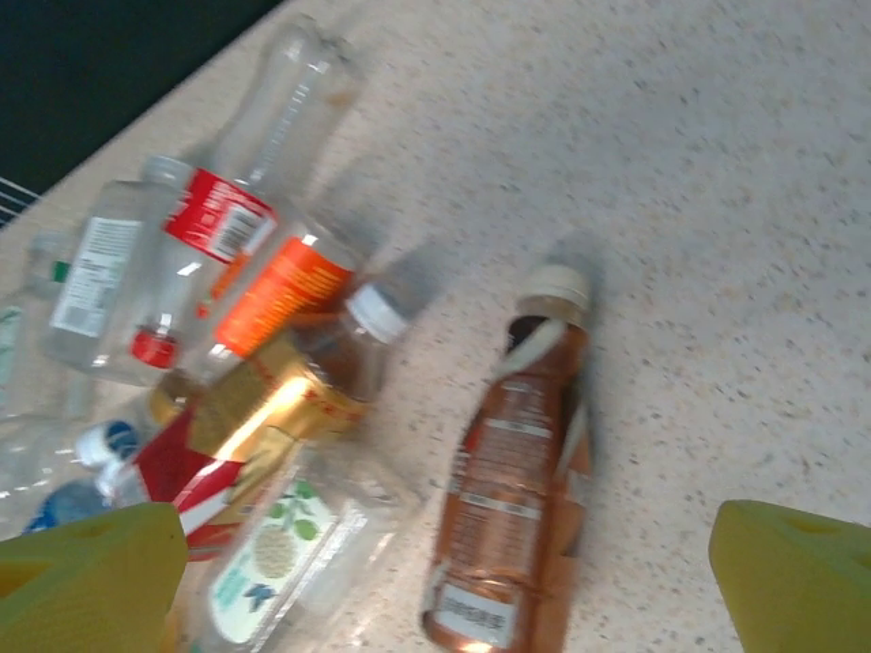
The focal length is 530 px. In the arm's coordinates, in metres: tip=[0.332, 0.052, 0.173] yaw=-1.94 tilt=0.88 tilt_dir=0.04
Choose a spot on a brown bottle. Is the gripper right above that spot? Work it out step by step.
Brown bottle: pixel (504, 574)
Spot straight below the gripper: (606, 517)
Offset right in the picture ≈ -0.027 m
Offset up in the picture ≈ -0.018 m
Picture right, in the arm's axes = (cos(yaw), sin(yaw)) = (cos(-1.94), sin(-1.94)) = (-0.361, -0.933)
Picture up, in the arm's axes = (-sin(yaw), cos(yaw)) = (0.933, -0.361)
Move = offset right × picture right + offset up × picture up = -0.027 × (-0.361, -0.933) + (-0.018) × (0.933, -0.361) = (-0.007, 0.032) m
New position = tip + move = (0.332, 0.052) + (-0.007, 0.032) = (0.325, 0.084) m
Length of the move = √((-0.007)² + 0.032²) = 0.033 m
Lined up (within 0.02 m)? 0.033 ≥ 0.02, so no
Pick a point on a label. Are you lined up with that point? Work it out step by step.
Label: pixel (86, 302)
Spot straight below the gripper: (606, 517)
Offset right in the picture ≈ -0.325 m
Offset up in the picture ≈ 0.140 m
Picture right, in the arm's axes = (cos(yaw), sin(yaw)) = (cos(-1.94), sin(-1.94)) = (-0.361, -0.933)
Picture up, in the arm's axes = (-sin(yaw), cos(yaw)) = (0.933, -0.361)
Move = offset right × picture right + offset up × picture up = -0.325 × (-0.361, -0.933) + 0.140 × (0.933, -0.361) = (0.248, 0.253) m
New position = tip + move = (0.332, 0.052) + (0.248, 0.253) = (0.580, 0.305) m
Length of the move = √(0.248² + 0.253²) = 0.354 m
Lined up (within 0.02 m)? 0.354 ≥ 0.02, so no
